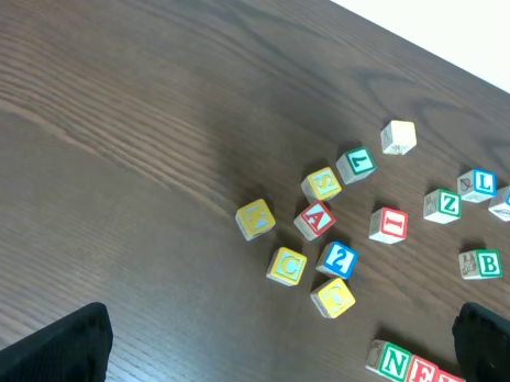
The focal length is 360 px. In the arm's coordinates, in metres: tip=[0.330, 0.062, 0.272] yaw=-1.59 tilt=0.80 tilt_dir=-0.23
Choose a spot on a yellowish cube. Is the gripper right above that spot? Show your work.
Yellowish cube: at (256, 221)
Spot straight below the gripper: (218, 319)
Offset right in the picture ≈ 0.031 m
Offset up in the picture ≈ 0.096 m
Picture right, in the arm's axes = (cos(yaw), sin(yaw)) = (cos(-1.59), sin(-1.59)) = (-0.019, -1.000)
Picture up, in the arm's axes = (-sin(yaw), cos(yaw)) = (1.000, -0.019)
Move = offset right * picture right + offset up * picture up = 0.031 * (-0.019, -1.000) + 0.096 * (1.000, -0.019) = (0.095, -0.033) m
New position = tip + move = (0.330, 0.062) + (0.095, -0.033) = (0.425, 0.029) m
Length of the move = sqrt(0.095^2 + (-0.033)^2) = 0.101 m
Lined up (within 0.02 m)? 0.101 >= 0.02, so no
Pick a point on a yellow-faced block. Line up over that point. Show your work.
Yellow-faced block: at (288, 265)
Spot straight below the gripper: (218, 319)
Offset right in the picture ≈ 0.064 m
Offset up in the picture ≈ 0.052 m
Picture right, in the arm's axes = (cos(yaw), sin(yaw)) = (cos(-1.59), sin(-1.59)) = (-0.019, -1.000)
Picture up, in the arm's axes = (-sin(yaw), cos(yaw)) = (1.000, -0.019)
Move = offset right * picture right + offset up * picture up = 0.064 * (-0.019, -1.000) + 0.052 * (1.000, -0.019) = (0.051, -0.065) m
New position = tip + move = (0.330, 0.062) + (0.051, -0.065) = (0.381, -0.003) m
Length of the move = sqrt(0.051^2 + (-0.065)^2) = 0.083 m
Lined up before moving (within 0.02 m)? 0.083 >= 0.02, so no
